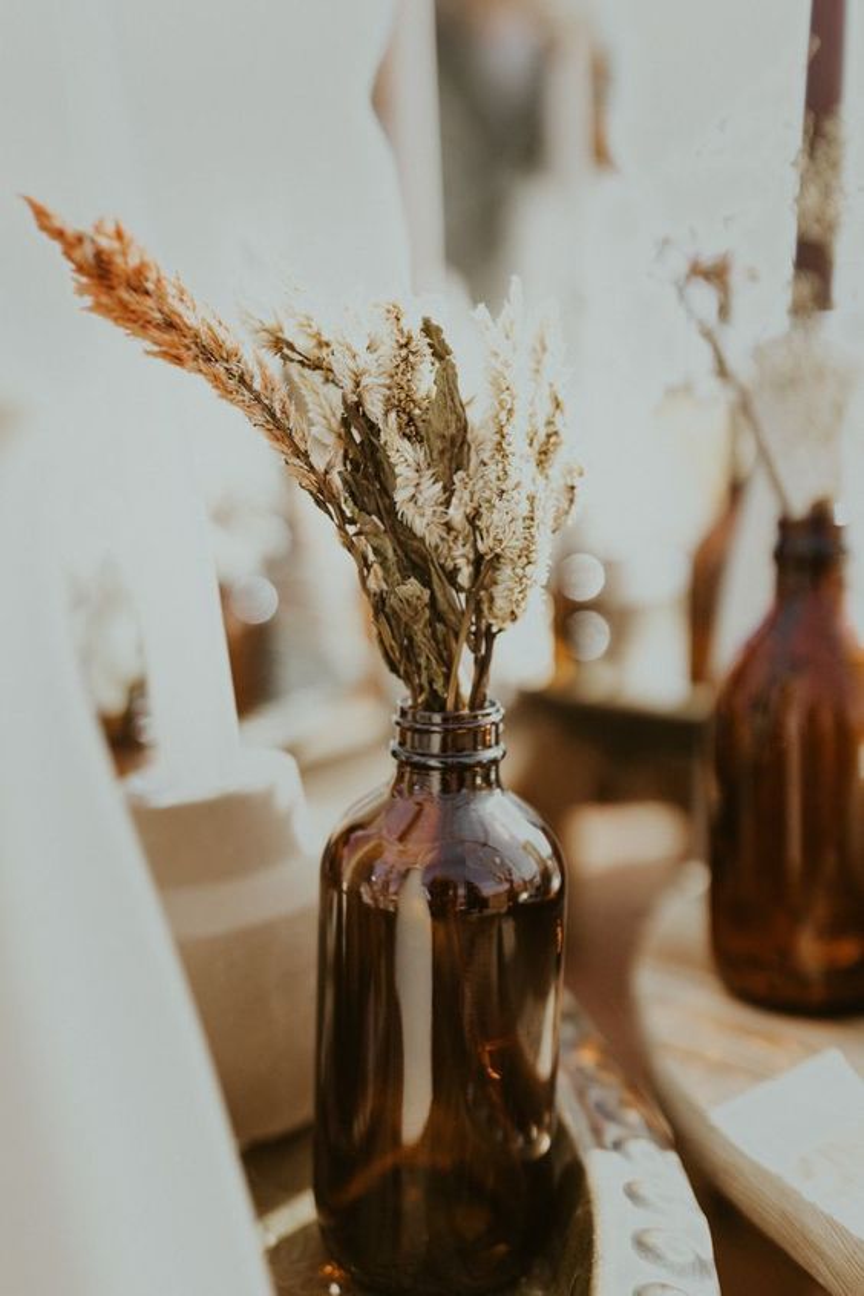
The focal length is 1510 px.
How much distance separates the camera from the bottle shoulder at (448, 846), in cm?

37.7 cm.

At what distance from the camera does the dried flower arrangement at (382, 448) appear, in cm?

36.8 cm.

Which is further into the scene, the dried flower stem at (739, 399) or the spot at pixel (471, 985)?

The dried flower stem at (739, 399).

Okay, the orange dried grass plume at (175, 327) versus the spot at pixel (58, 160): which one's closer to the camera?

The orange dried grass plume at (175, 327).

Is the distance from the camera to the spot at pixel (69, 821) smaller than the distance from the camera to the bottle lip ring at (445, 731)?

Yep.

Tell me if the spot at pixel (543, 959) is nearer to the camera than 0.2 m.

Nope.

